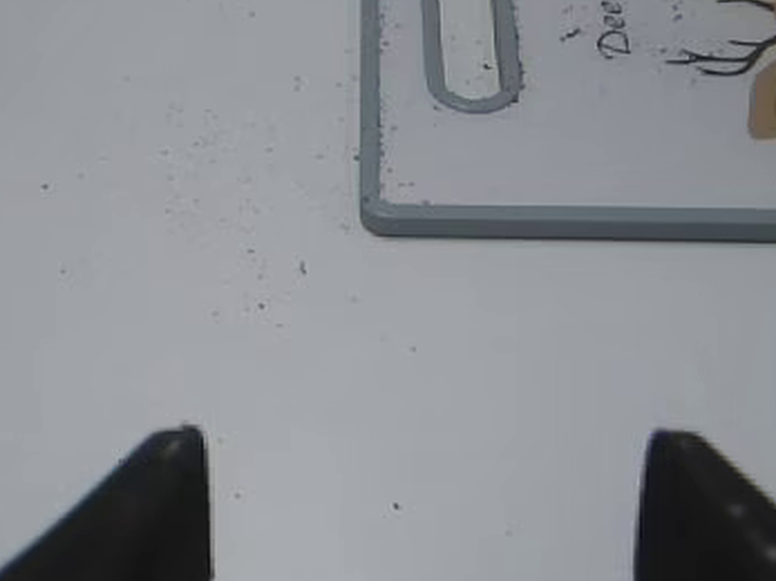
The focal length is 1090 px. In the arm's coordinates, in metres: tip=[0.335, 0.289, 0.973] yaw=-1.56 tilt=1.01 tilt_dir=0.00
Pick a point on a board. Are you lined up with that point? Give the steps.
Board: pixel (625, 173)
Going straight down, the gripper lands: below the image
Gap right in the image ≈ 0.087 m
Gap up in the image ≈ 0.229 m
Image right, in the arm's axes = (cos(yaw), sin(yaw)) = (cos(-1.56), sin(-1.56)) = (0.011, -1.000)
Image up, in the arm's axes = (-sin(yaw), cos(yaw)) = (1.000, 0.011)
Move = gap right · image right + gap up · image up = 0.087 · (0.011, -1.000) + 0.229 · (1.000, 0.011) = (0.230, -0.084) m
Target = tip + move = (0.335, 0.289) + (0.230, -0.084) = (0.565, 0.205) m
Length of the move = √(0.230² + (-0.084)²) = 0.245 m
Lined up (within 0.02 m)? 0.245 ≥ 0.02, so no
